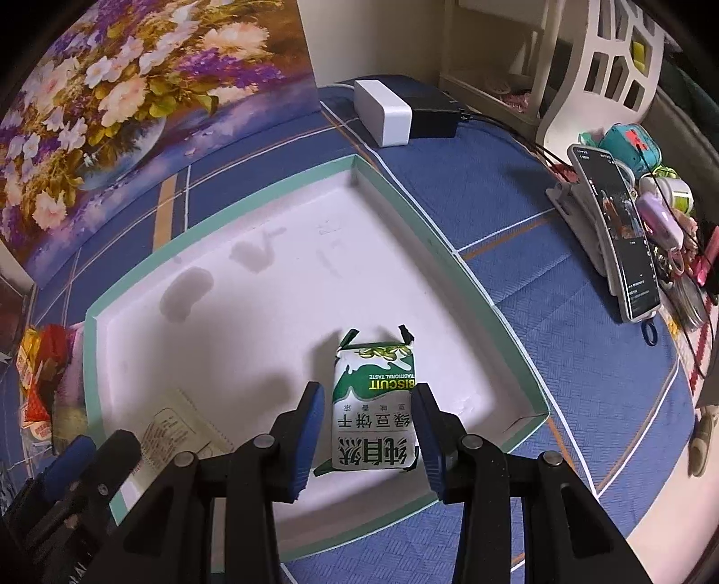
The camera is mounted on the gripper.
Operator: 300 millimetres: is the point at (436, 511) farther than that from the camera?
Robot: No.
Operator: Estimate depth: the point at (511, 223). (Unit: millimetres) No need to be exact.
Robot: 202 millimetres from the camera.
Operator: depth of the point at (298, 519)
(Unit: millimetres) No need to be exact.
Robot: The camera is 126 millimetres from the point at (298, 519).
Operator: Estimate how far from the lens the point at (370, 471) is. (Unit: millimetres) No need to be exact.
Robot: About 137 millimetres from the camera.
